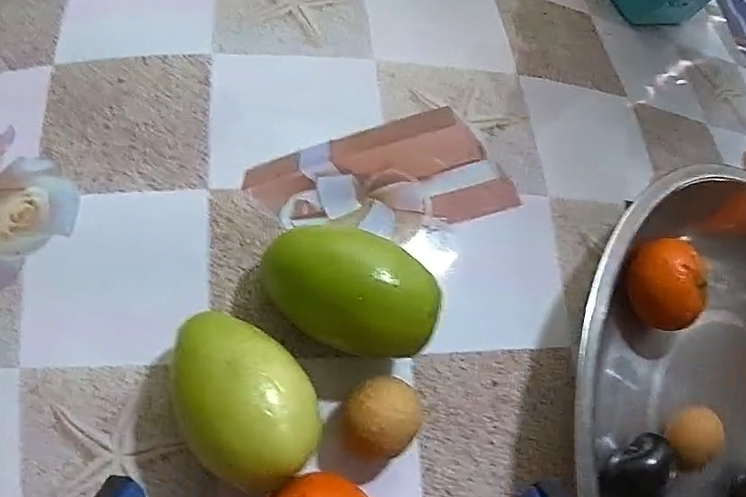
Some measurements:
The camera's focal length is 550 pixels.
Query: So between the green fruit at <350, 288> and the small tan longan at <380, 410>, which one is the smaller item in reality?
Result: The small tan longan.
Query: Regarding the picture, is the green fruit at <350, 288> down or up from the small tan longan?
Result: Up.
